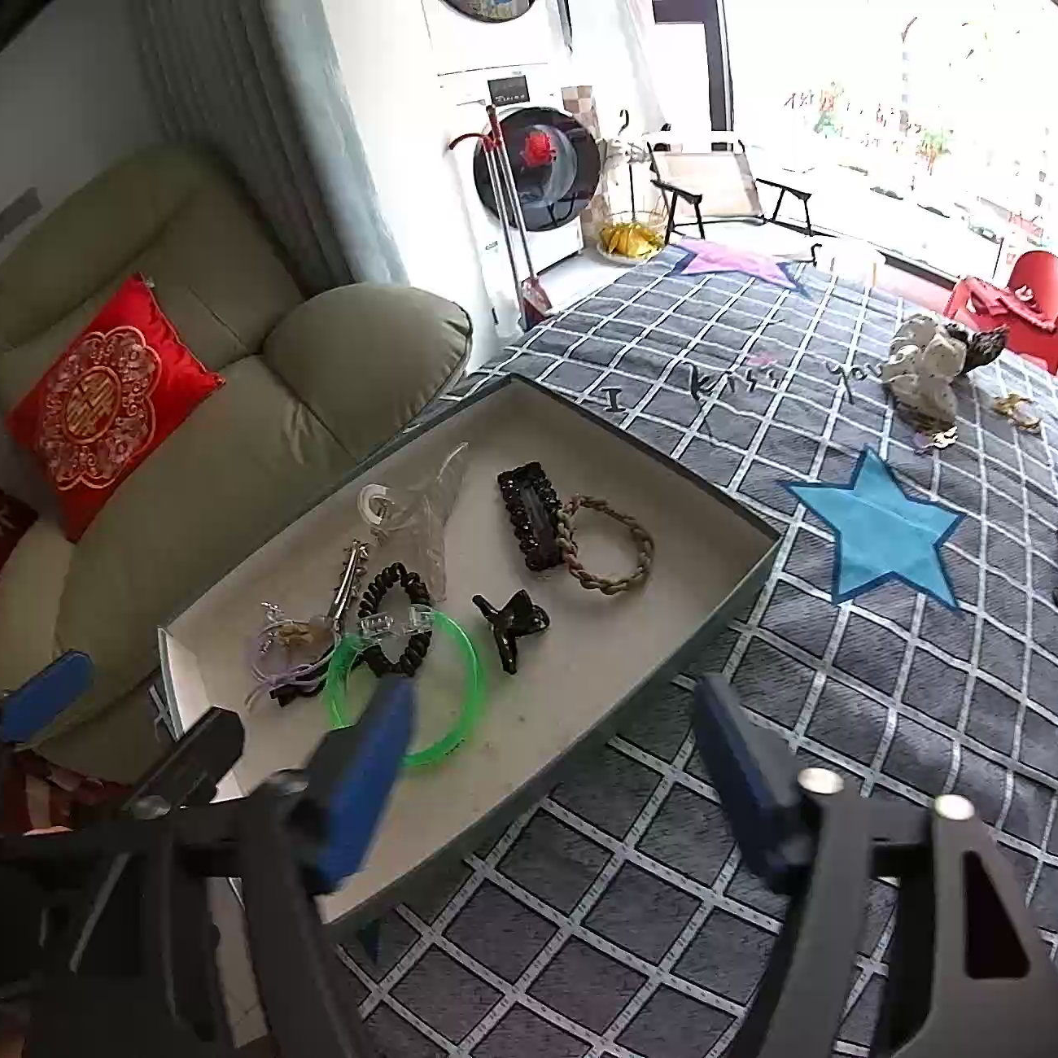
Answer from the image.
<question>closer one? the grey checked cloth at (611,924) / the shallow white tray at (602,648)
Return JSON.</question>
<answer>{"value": "grey checked cloth"}</answer>
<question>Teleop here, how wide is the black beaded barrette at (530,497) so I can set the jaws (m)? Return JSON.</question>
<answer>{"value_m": 0.028}</answer>
